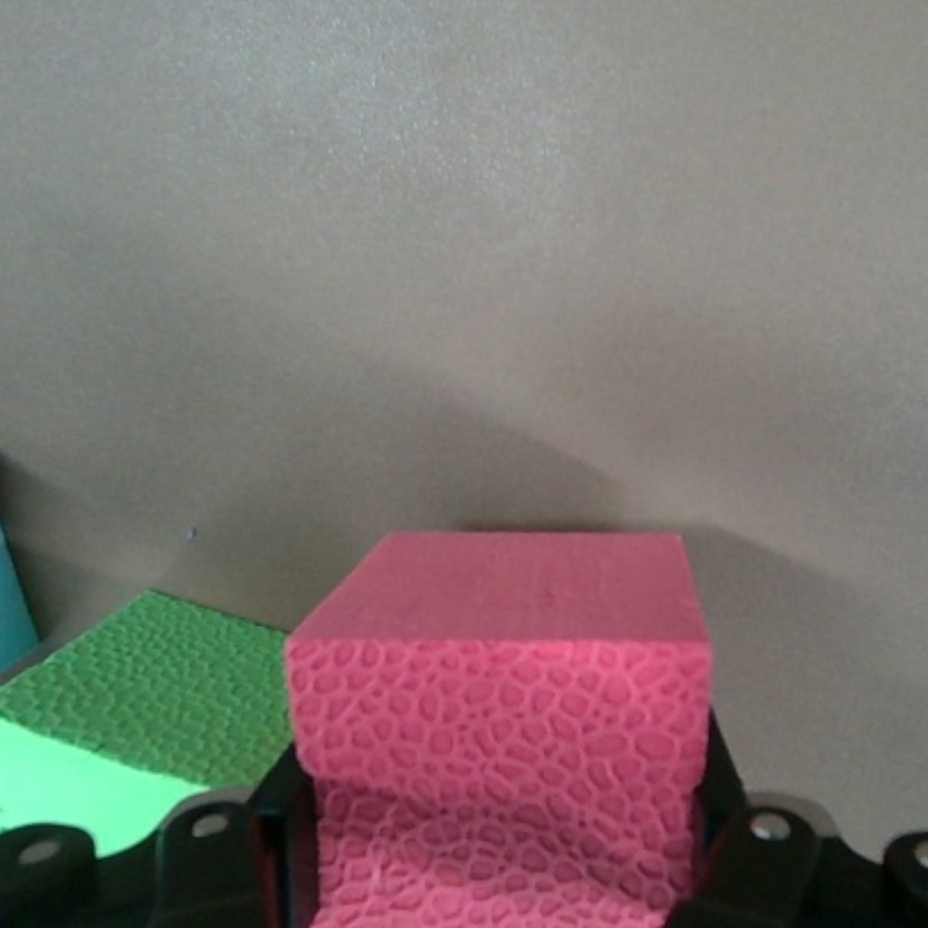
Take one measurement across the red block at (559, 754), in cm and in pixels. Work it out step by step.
Actual size ~ 5.9 cm
Edges: (300, 754), (702, 754)
Size in pixels = 702 - 300 = 402 px
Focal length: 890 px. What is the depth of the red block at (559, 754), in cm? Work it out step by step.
Distance from the camera = focal length * actual size / size in pixels = 890 * 5.9 / 402 = 13.1 cm
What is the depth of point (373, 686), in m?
0.127
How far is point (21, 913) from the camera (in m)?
0.097
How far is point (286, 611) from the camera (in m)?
0.219
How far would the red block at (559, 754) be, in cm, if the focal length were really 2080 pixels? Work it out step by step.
Distance from the camera = focal length * actual size / size in pixels = 2080 * 5.9 / 402 = 30.5 cm
